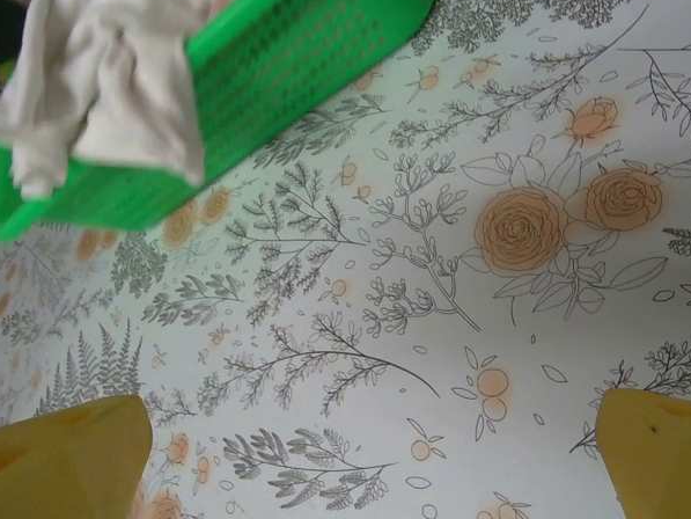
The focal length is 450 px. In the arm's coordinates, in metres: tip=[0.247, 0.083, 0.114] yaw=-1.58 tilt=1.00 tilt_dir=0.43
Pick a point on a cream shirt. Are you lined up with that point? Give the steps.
Cream shirt: at (111, 67)
Where the gripper would land if lowered vertically: (522, 423)
Offset right in the image: about -0.136 m
Offset up in the image: about 0.162 m
Image right, in the arm's axes = (cos(yaw), sin(yaw)) = (cos(-1.58), sin(-1.58)) = (-0.009, -1.000)
Image up, in the arm's axes = (-sin(yaw), cos(yaw)) = (1.000, -0.009)
Move = offset right * image right + offset up * image up = -0.136 * (-0.009, -1.000) + 0.162 * (1.000, -0.009) = (0.163, 0.135) m
New position = tip + move = (0.247, 0.083) + (0.163, 0.135) = (0.410, 0.218) m
Distance to move = sqrt(0.163^2 + 0.135^2) = 0.212 m
Lined up (within 0.02 m)? 0.212 >= 0.02, so no
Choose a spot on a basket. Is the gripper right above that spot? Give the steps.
Basket: at (308, 44)
Where the gripper would land if lowered vertically: (522, 423)
Offset right in the image: about -0.070 m
Offset up in the image: about 0.192 m
Image right, in the arm's axes = (cos(yaw), sin(yaw)) = (cos(-1.58), sin(-1.58)) = (-0.009, -1.000)
Image up, in the arm's axes = (-sin(yaw), cos(yaw)) = (1.000, -0.009)
Move = offset right * image right + offset up * image up = -0.070 * (-0.009, -1.000) + 0.192 * (1.000, -0.009) = (0.193, 0.068) m
New position = tip + move = (0.247, 0.083) + (0.193, 0.068) = (0.440, 0.151) m
Distance to move = sqrt(0.193^2 + 0.068^2) = 0.205 m
Lined up (within 0.02 m)? 0.205 >= 0.02, so no
